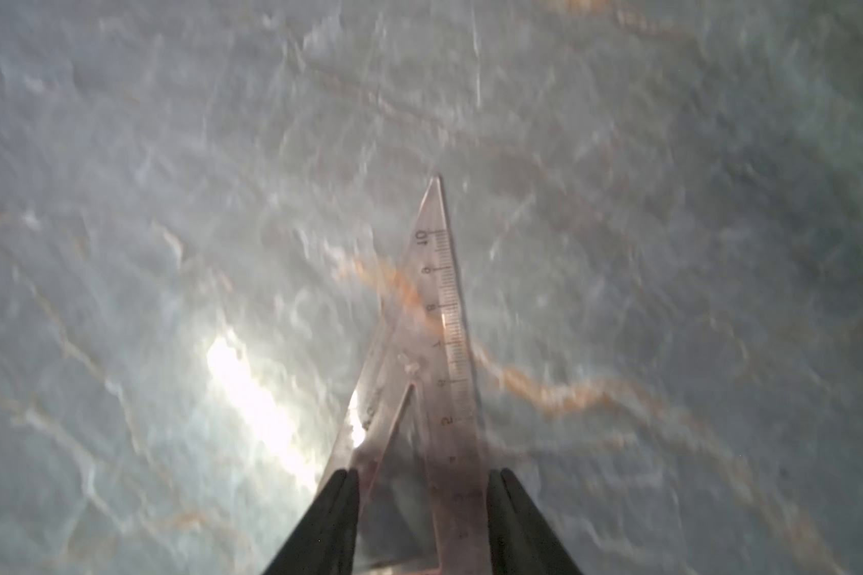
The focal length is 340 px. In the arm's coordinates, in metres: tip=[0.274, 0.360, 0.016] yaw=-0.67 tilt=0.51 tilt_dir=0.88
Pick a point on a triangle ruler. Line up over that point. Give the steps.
Triangle ruler: pixel (419, 361)
Spot straight below the gripper: (420, 485)
Offset right in the picture ≈ -0.001 m
Offset up in the picture ≈ 0.034 m
Picture right, in the arm's axes = (cos(yaw), sin(yaw)) = (cos(-0.67), sin(-0.67)) = (0.784, -0.621)
Picture up, in the arm's axes = (-sin(yaw), cos(yaw)) = (0.621, 0.784)
Move = offset right · picture right + offset up · picture up = -0.001 · (0.784, -0.621) + 0.034 · (0.621, 0.784) = (0.020, 0.027) m
Goal = tip + move = (0.274, 0.360) + (0.020, 0.027) = (0.294, 0.387) m
Length of the move = √(0.020² + 0.027²) = 0.034 m
Lined up to begin with (within 0.02 m)? 0.034 ≥ 0.02, so no
